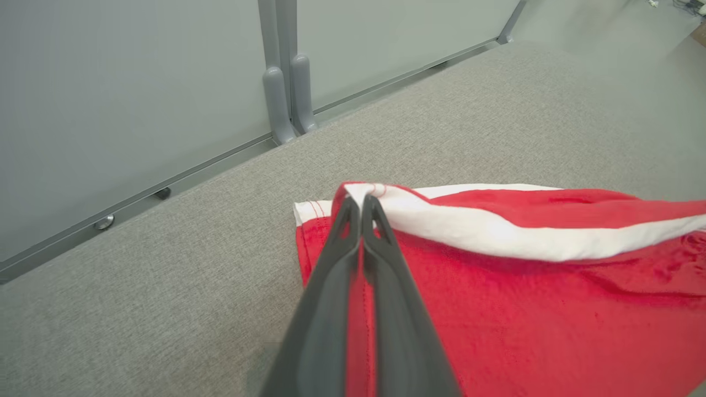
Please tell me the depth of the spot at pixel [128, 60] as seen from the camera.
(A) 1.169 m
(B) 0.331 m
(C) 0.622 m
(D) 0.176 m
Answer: (B)
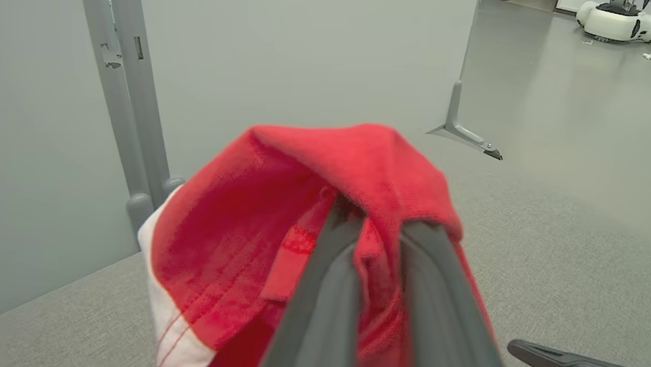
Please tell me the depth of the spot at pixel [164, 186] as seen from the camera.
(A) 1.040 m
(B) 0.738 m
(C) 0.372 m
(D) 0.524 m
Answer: (B)
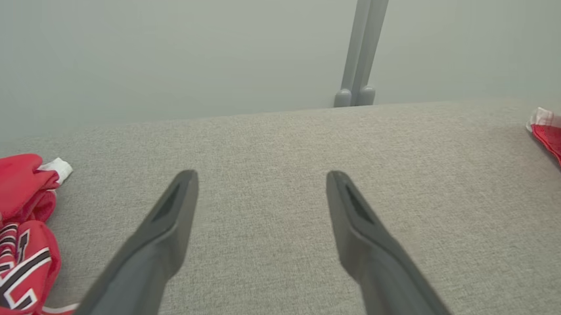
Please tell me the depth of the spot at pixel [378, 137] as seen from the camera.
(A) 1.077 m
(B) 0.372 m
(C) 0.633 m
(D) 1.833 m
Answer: (B)
